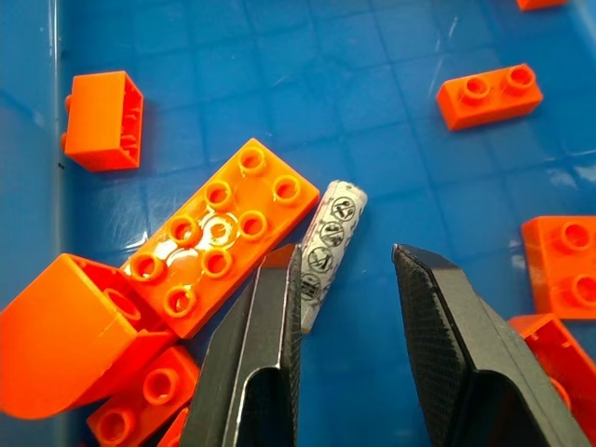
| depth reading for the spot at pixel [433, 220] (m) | 0.132 |
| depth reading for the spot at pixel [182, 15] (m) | 0.164 |
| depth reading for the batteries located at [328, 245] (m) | 0.118 |
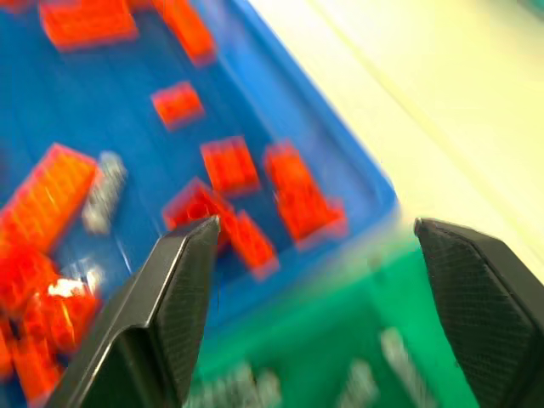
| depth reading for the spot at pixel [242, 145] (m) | 0.238 |
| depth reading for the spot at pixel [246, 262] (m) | 0.197 |
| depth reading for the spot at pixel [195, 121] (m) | 0.247 |
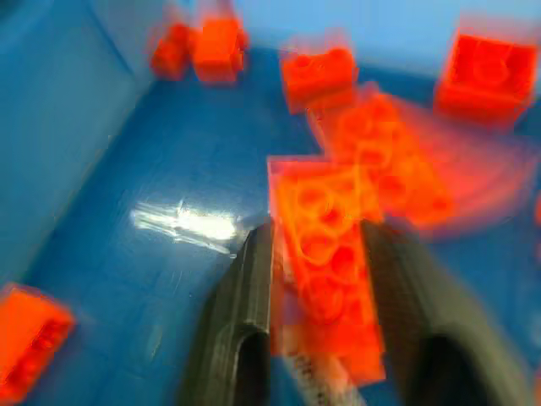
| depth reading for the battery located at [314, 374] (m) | 0.098 |
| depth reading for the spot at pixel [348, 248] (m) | 0.100 |
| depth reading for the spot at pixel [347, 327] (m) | 0.102 |
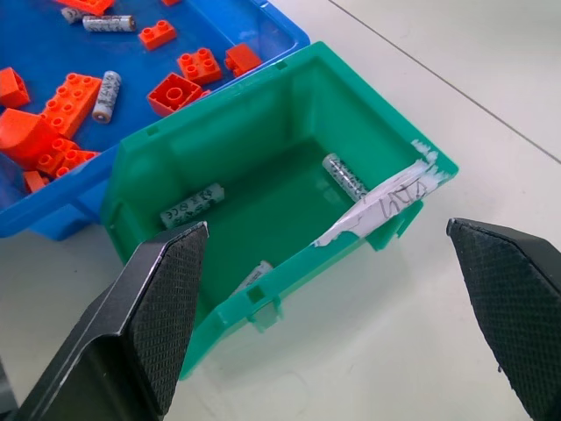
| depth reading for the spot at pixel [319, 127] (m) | 0.254 |
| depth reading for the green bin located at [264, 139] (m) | 0.247 |
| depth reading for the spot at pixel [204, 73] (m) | 0.290 |
